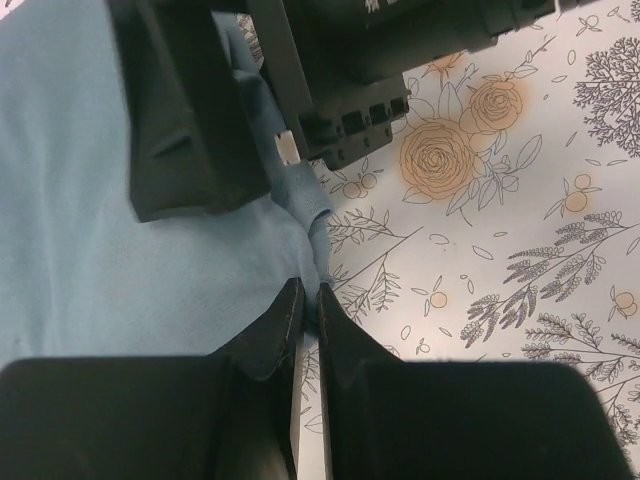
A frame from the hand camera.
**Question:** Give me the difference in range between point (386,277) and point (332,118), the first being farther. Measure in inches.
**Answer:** 4.1

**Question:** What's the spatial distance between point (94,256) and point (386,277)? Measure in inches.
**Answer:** 5.8

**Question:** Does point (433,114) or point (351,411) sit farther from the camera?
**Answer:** point (433,114)

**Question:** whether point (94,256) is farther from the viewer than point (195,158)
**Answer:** yep

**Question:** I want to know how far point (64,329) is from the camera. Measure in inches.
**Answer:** 7.5

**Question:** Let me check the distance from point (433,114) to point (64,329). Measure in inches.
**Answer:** 8.6

